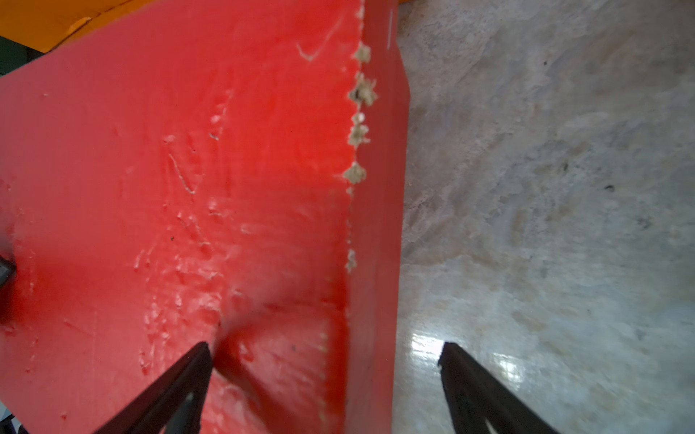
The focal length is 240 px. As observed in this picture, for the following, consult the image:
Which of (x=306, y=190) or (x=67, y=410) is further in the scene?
(x=67, y=410)

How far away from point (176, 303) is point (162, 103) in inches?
3.25

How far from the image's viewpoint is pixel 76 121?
0.14 meters

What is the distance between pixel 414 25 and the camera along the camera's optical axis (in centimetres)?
16.5

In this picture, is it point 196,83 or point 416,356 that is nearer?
point 196,83

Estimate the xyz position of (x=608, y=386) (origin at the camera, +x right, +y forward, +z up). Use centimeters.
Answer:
(15.2, 13.4, -8.6)

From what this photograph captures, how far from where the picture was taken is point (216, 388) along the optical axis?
9.9 cm

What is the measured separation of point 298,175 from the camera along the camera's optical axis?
0.261ft

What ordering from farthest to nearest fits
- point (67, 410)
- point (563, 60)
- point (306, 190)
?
point (67, 410), point (563, 60), point (306, 190)

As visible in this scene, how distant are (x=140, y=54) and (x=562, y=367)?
26.9 centimetres

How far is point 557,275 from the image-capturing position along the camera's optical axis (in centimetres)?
14.0

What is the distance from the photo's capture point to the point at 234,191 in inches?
3.61

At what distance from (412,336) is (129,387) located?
17.2 cm

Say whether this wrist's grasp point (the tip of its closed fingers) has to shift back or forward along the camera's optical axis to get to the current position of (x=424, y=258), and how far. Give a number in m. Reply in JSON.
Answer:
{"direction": "forward", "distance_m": 0.075}

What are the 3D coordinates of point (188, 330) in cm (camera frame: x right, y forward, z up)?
(-6.2, 10.6, -4.6)

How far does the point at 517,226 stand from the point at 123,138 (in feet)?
0.72

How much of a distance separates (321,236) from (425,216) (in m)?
0.12

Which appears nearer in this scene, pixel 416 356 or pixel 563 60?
pixel 563 60

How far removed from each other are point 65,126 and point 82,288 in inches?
3.51

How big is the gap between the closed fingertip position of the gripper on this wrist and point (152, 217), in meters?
0.10

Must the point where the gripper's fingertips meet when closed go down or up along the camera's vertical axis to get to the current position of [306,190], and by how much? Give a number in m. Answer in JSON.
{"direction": "up", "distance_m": 0.059}

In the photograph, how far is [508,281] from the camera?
151 millimetres

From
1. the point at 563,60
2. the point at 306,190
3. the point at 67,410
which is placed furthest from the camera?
the point at 67,410

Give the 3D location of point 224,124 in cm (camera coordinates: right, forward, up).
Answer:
(-4.0, 9.2, 3.3)

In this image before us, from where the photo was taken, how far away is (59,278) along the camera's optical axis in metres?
0.15

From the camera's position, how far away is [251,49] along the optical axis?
85 millimetres

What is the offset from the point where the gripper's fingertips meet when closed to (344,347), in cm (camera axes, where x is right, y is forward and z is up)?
(0.3, -1.9, 1.2)
